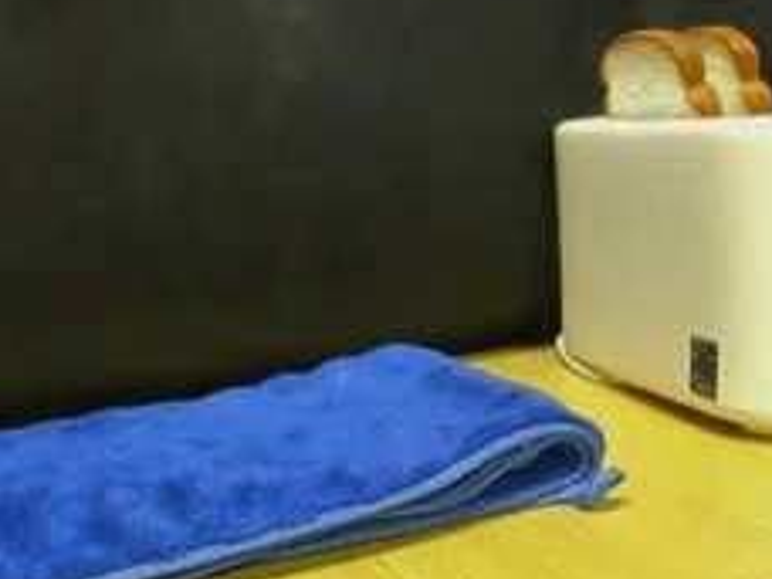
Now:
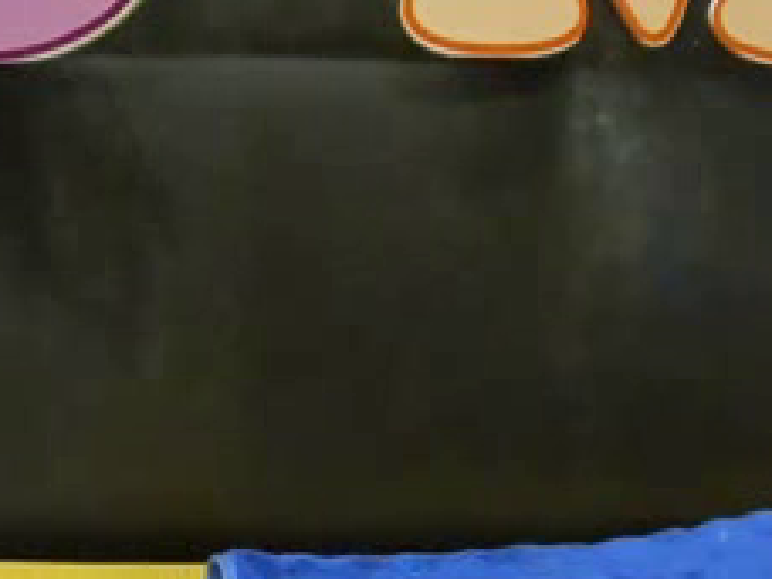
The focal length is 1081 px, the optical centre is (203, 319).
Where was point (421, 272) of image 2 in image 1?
out of view
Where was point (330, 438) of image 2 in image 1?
out of view
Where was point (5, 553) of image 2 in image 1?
out of view
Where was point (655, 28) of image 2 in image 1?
out of view
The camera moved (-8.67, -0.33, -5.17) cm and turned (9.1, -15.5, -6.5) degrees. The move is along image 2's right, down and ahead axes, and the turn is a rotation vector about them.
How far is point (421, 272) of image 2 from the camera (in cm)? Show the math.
In image 1: out of view, so can't triangulate
Depth ≈ 61.4 cm
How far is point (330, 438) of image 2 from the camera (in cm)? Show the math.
In image 1: out of view, so can't triangulate
Depth ≈ 62.6 cm
